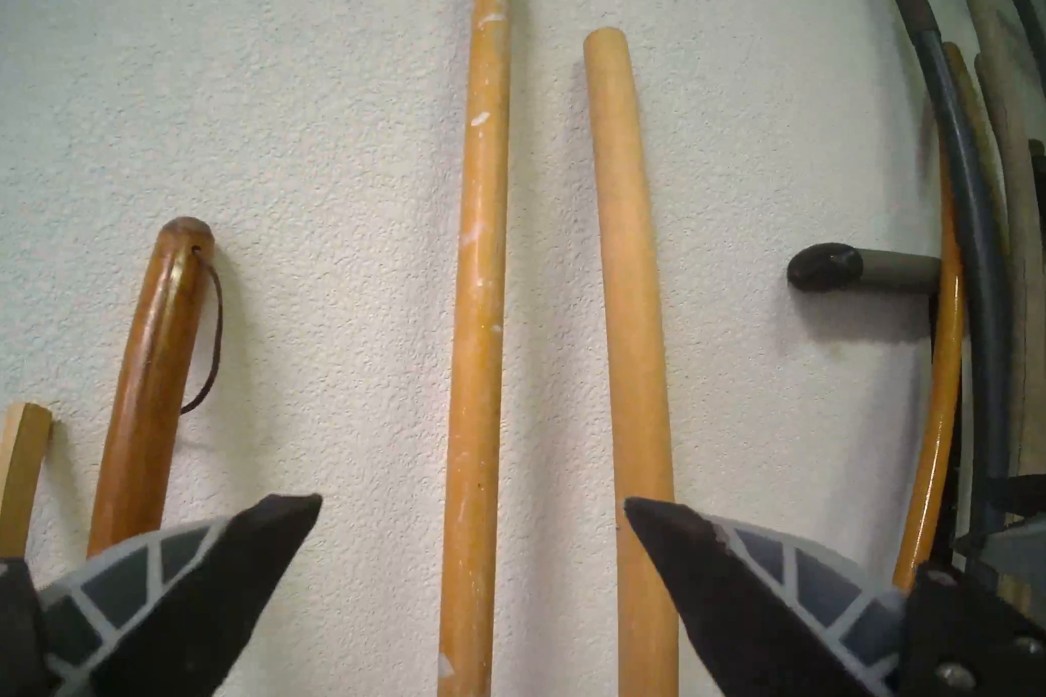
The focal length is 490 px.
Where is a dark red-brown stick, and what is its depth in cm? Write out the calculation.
Position in the image: (146, 366)
Endpoints: (118, 382), (183, 395)
Apparent size = √((183 − 118)² + (395 − 382)²) = 66 px
True size ≈ 3.0 cm
Depth = focal length × true size ÷ apparent size = 490 × 3.0 ÷ 66 = 22.3 cm
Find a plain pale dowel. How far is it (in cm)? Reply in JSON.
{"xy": [628, 295], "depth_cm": 26.2}
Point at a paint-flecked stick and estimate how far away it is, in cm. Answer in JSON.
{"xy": [477, 295], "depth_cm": 22.9}
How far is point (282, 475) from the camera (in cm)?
28.5
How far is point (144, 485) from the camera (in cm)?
20.3
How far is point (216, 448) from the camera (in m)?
0.275
